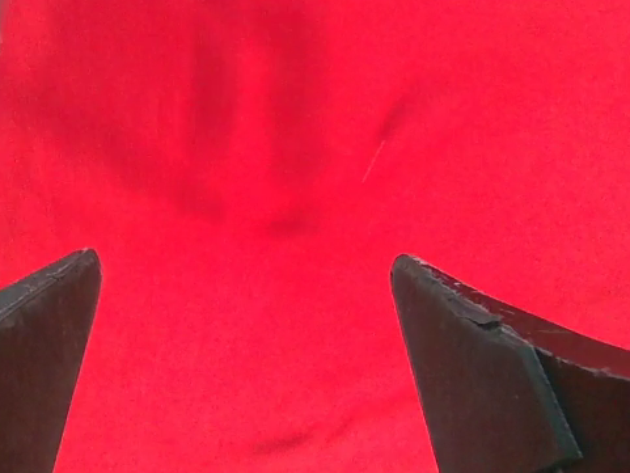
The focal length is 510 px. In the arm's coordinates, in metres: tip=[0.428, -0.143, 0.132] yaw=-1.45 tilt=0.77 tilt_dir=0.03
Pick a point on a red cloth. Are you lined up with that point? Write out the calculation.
Red cloth: pixel (263, 92)
Going straight down, the gripper lands at: (229, 222)
Error right in the image: about 0.016 m
Error up in the image: about 0.064 m
Image right, in the arm's axes = (cos(yaw), sin(yaw)) = (cos(-1.45), sin(-1.45)) = (0.121, -0.993)
Image up, in the arm's axes = (-sin(yaw), cos(yaw)) = (0.993, 0.121)
Move = error right * image right + error up * image up = 0.016 * (0.121, -0.993) + 0.064 * (0.993, 0.121) = (0.065, -0.008) m
Target = tip + move = (0.428, -0.143) + (0.065, -0.008) = (0.493, -0.151) m
Length of the move = sqrt(0.065^2 + (-0.008)^2) = 0.065 m
Lined up (within 0.02 m)? 0.065 >= 0.02, so no
